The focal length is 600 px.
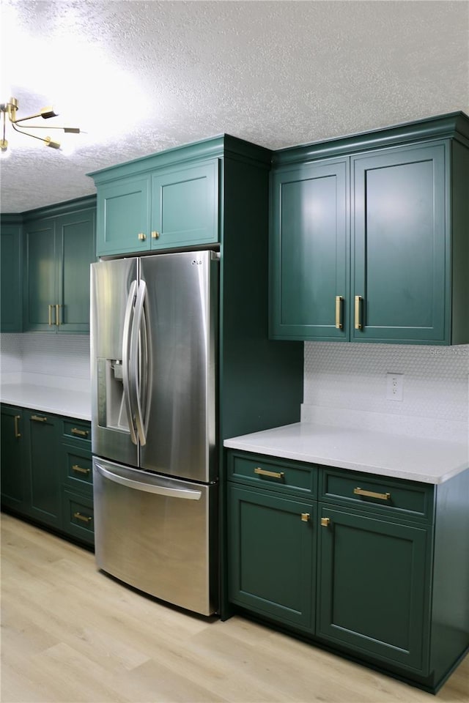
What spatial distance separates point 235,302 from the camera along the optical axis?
2963mm

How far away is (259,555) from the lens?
2.85 metres

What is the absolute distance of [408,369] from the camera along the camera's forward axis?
9.98ft

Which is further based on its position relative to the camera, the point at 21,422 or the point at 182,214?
the point at 21,422

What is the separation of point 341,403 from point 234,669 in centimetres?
144

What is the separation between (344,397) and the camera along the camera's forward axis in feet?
10.8

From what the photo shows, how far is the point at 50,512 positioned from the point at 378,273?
2.71 metres

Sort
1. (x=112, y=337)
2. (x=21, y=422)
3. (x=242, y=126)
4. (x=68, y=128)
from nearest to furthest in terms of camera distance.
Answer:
(x=68, y=128)
(x=242, y=126)
(x=112, y=337)
(x=21, y=422)

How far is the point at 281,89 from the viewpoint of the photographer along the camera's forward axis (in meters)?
2.26

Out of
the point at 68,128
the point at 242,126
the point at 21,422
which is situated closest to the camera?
the point at 68,128

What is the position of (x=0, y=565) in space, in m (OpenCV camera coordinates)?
(-1.41, 1.29, 3.58)

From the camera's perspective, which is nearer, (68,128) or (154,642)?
(68,128)

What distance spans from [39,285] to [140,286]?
6.47 feet

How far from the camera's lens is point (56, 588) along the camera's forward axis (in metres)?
3.29

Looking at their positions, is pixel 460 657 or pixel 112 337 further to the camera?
pixel 112 337

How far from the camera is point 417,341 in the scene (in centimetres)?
265

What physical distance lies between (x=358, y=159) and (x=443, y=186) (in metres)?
0.44

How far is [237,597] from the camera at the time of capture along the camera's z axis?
2932 mm

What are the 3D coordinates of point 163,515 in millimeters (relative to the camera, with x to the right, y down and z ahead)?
(-362, 842, 3055)

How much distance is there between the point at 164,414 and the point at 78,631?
1.10 meters

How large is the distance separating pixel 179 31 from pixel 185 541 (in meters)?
2.25

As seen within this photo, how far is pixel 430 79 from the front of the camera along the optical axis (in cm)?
213

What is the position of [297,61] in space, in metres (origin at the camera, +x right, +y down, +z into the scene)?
(0.21, -0.98, 2.02)
